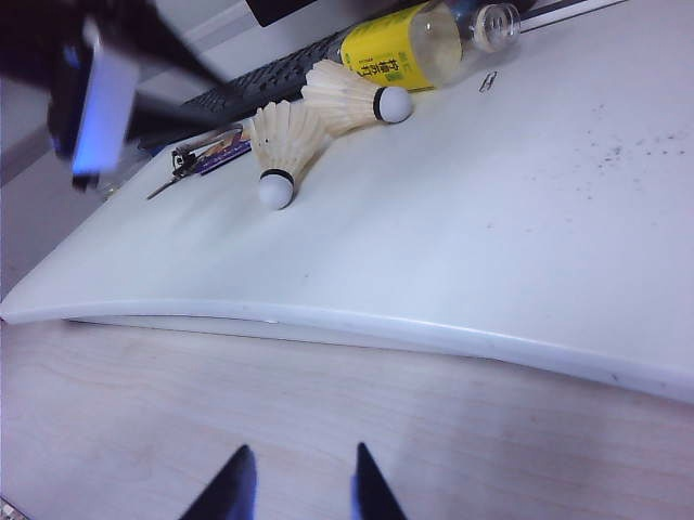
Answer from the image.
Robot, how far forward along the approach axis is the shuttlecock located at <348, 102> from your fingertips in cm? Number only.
34.0

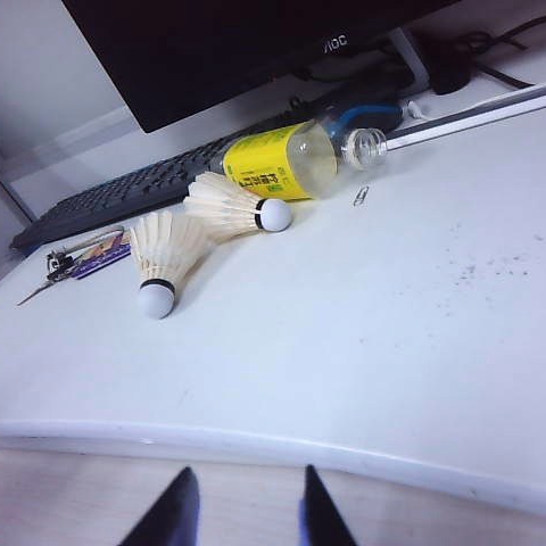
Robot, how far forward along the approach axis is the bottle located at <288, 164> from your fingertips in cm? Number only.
34.4

